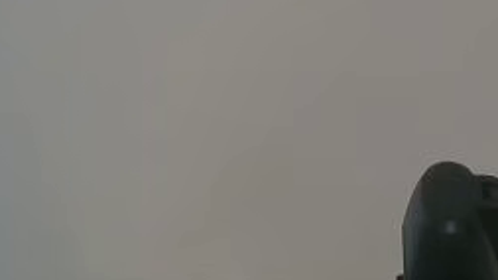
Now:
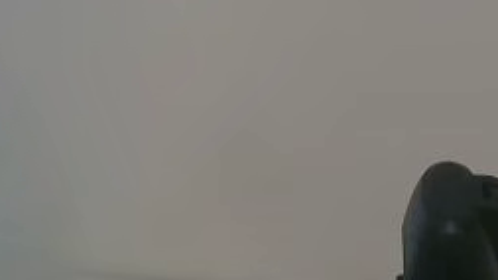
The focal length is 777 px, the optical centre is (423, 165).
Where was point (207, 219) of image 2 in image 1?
[214, 234]
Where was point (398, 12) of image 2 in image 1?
[404, 36]
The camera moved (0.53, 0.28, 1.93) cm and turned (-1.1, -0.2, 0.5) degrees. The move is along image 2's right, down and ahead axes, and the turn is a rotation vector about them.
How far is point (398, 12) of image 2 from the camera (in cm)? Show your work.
Match in image 1: (404, 36)
Lens distortion: small
Without the rotation = (404, 36) rotated by (1.1, 0.2, -0.5) degrees = (405, 21)
Disparity in y = 21 - 12 = 9 px, too small to triangulate
Depth ~ 57.0 cm
